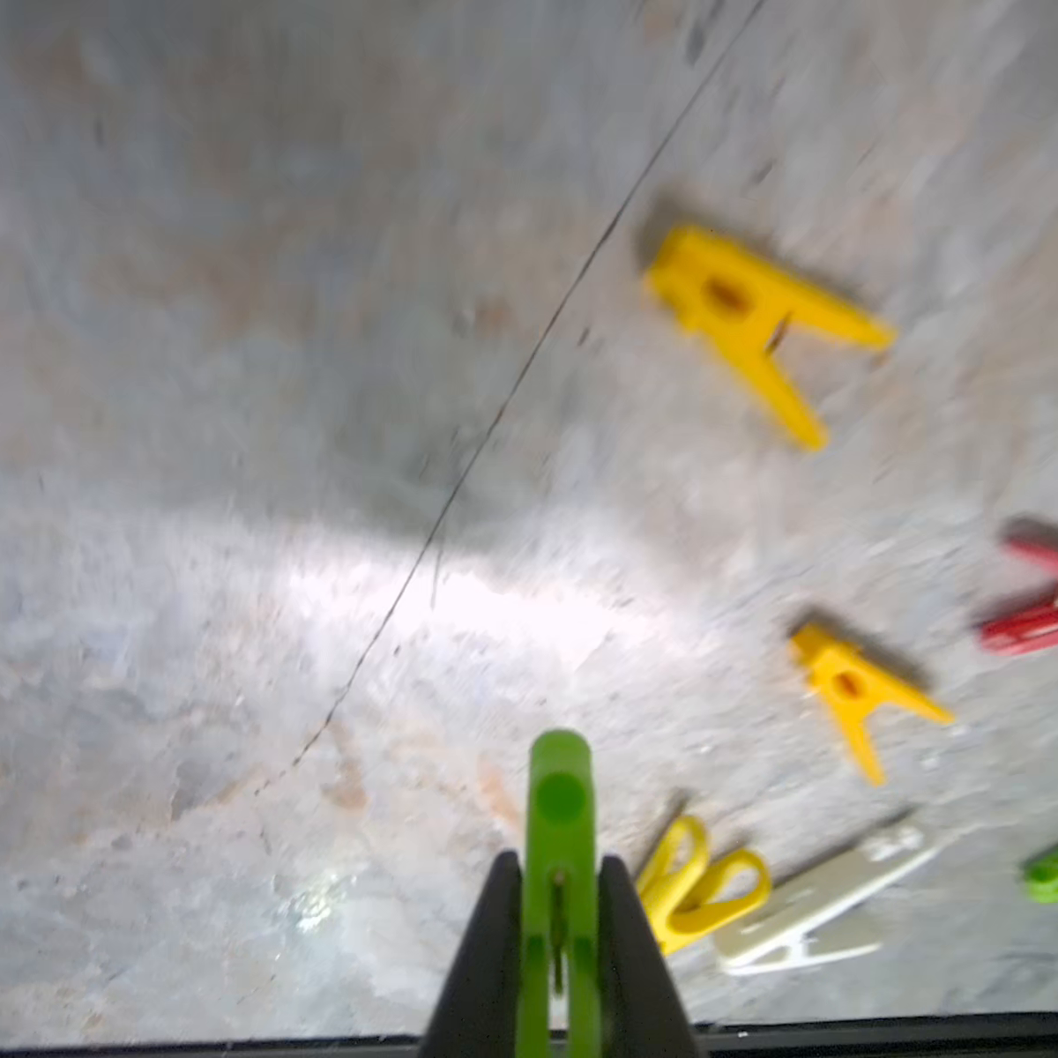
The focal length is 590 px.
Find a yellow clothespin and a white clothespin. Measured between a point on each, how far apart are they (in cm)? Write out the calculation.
Yellow clothespin: pixel (733, 299), depth: about 12.8 cm
White clothespin: pixel (809, 927), depth: about 19.5 cm
Gap in the image plane: about 17.4 cm
Depth gap = 19.5 - 12.8 = 6.7 cm
Total distance = sqrt(gap in the image plane^2 + depth gap^2) = sqrt(17.4^2 + 6.7^2) = 18.6 cm
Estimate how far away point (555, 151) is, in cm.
12.1
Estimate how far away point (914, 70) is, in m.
0.126
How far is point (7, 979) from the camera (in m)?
0.173
